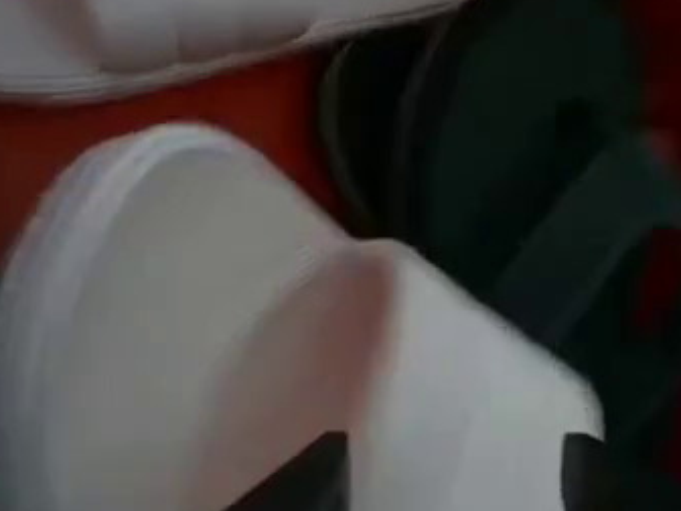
**Question:** Suppose a sheet of paper hides the photo's left half. Would most of the thin-strapped slide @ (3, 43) be hidden? Format: JSON
**Answer:** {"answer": "yes"}

**Question:** If the robot's leftward approach in the camera view was meant to end in line with the thin-strapped slide, which error did it make, stopped short or overshot? Format: JSON
**Answer:** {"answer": "stopped short"}

